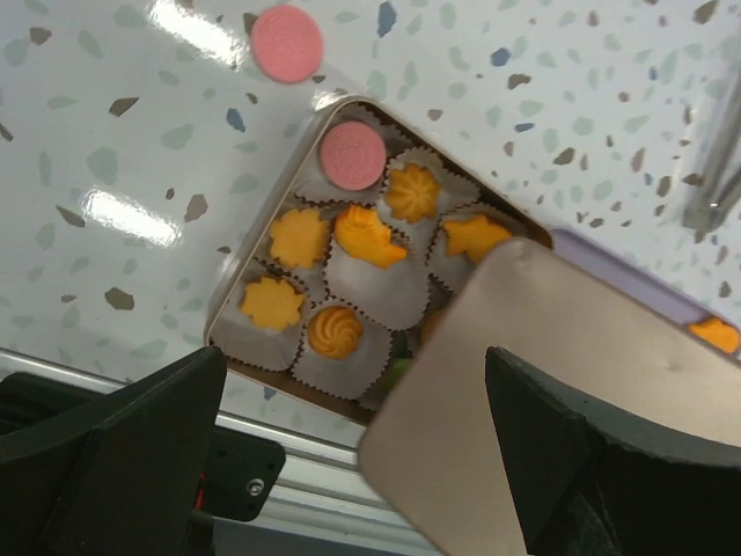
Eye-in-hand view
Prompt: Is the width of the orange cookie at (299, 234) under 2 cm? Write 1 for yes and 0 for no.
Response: 0

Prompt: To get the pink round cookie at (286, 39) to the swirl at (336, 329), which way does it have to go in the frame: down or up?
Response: down

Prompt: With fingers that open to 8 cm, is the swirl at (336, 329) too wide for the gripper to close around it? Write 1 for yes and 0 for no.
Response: 0

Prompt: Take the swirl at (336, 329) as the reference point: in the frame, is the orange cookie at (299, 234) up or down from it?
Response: up

